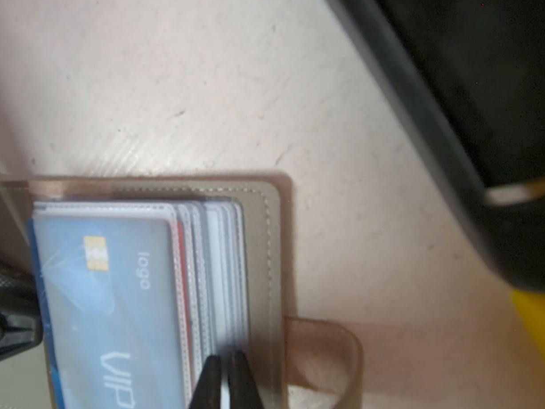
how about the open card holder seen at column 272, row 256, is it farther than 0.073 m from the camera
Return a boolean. True
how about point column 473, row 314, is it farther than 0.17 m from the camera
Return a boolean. False
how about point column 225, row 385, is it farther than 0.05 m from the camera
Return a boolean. True
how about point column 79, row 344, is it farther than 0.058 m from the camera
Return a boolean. True
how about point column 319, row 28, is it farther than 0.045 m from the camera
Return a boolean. True
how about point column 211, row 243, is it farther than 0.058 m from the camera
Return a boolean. True
